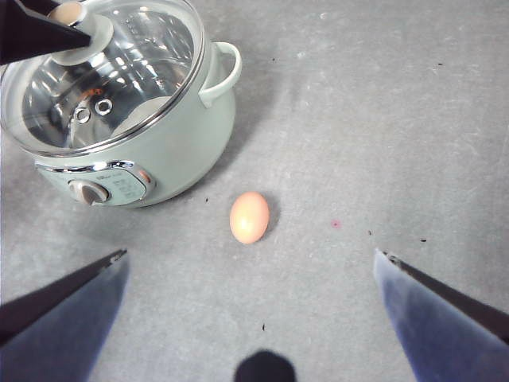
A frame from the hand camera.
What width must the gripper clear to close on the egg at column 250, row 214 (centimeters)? 4.2 cm or so.
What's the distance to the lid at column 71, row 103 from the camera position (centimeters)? The camera is 44.8 cm from the lid at column 71, row 103.
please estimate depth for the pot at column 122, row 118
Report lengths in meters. It's roughly 0.502 m from the lens.
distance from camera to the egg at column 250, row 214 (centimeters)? That's 38.2 cm.
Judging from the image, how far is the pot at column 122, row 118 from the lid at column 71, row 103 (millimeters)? roughly 69 mm
